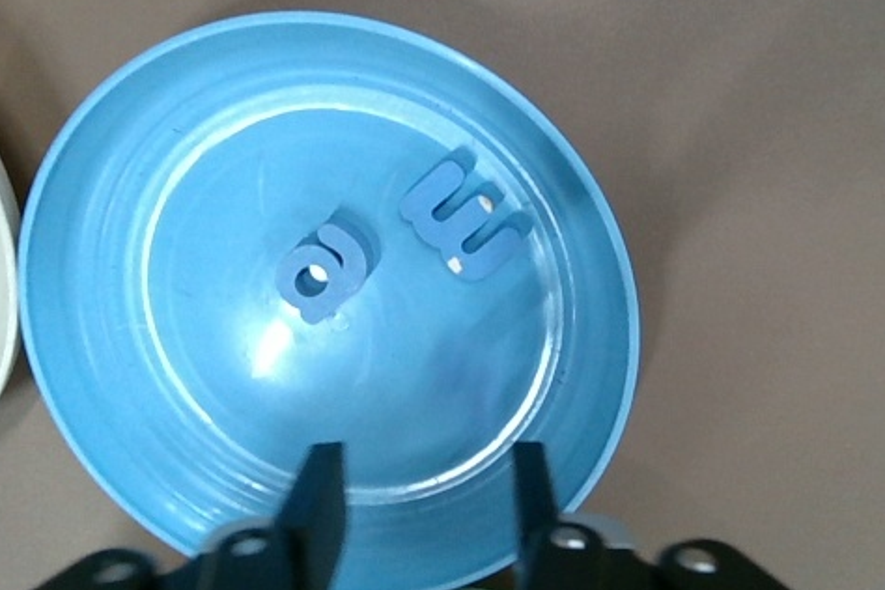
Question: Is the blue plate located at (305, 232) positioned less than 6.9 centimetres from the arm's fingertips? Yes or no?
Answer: no

